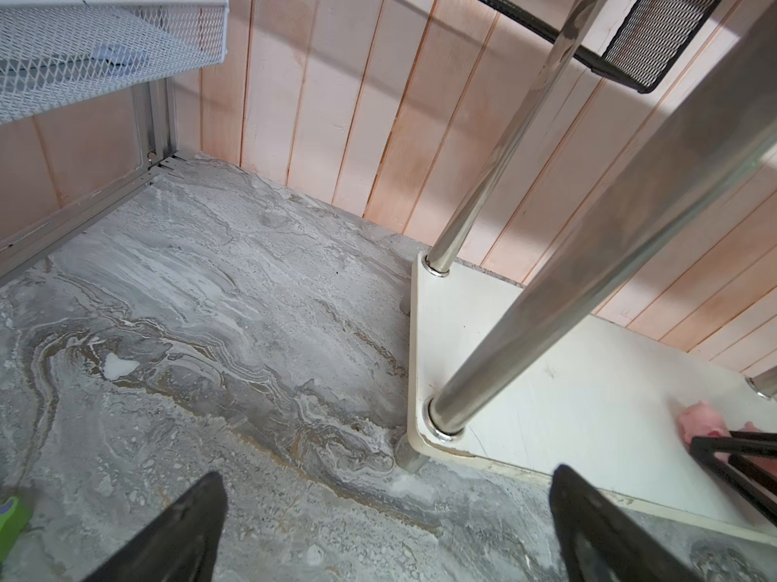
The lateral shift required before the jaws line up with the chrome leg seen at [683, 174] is 93 mm to the right.
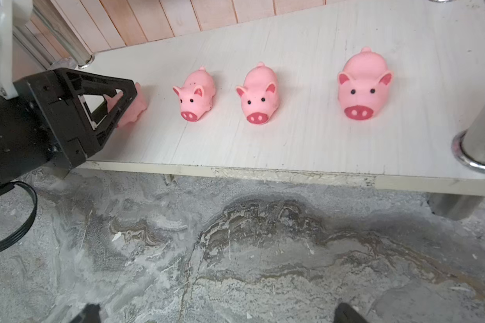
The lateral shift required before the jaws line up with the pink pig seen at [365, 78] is 99 mm to the right.
